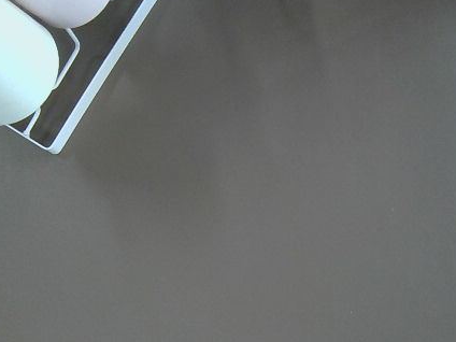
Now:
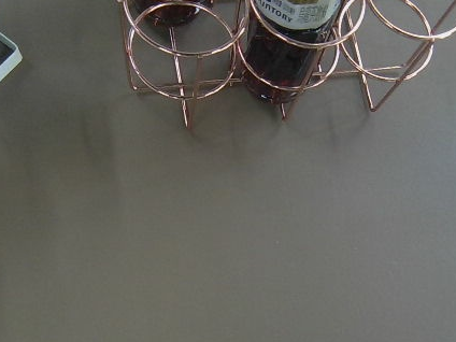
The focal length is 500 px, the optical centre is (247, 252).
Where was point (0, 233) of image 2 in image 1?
[208, 110]
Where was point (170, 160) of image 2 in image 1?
[374, 11]
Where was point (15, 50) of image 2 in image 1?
out of view
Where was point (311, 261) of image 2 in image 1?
out of view
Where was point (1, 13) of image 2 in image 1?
out of view
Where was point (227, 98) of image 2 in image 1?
out of view
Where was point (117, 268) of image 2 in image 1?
[328, 135]
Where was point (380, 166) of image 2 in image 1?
out of view
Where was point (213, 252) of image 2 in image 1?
[432, 108]
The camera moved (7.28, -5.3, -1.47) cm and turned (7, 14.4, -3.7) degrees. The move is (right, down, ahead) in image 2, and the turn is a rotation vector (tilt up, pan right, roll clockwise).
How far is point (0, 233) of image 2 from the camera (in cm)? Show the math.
Match in image 1: (208, 110)
Lens distortion: small
Corrected for the turn = (208, 110) rotated by (-7, -14.4, 3.7) degrees = (87, 163)
Disparity in x = 87 − 0 = 87 px
Pixels from centre = 87 − 247 = -160 px
Depth = (focal length × move right − pixels from centre × move ahead) / disparity = (500 × 7.28 − (-160) × (-1.47)) / 87 = (3640 − 235.2) / 87 = 3404.8 / 87 = 39.1 cm
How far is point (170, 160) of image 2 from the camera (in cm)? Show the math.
Match in image 1: (374, 11)
Lens distortion: small
Corrected for the turn = (374, 11) rotated by (-7, -14.4, 3.7) degrees = (255, 93)
Disparity in x = 255 − 170 = 85 px
Pixels from centre = 255 − 247 = 8 px
Depth = (focal length × move right − pixels from centre × move ahead) / disparity = (500 × 7.28 − 8 × (-1.47)) / 85 = (3640 − (-11.76)) / 85 = 3651.76 / 85 = 43.0 cm
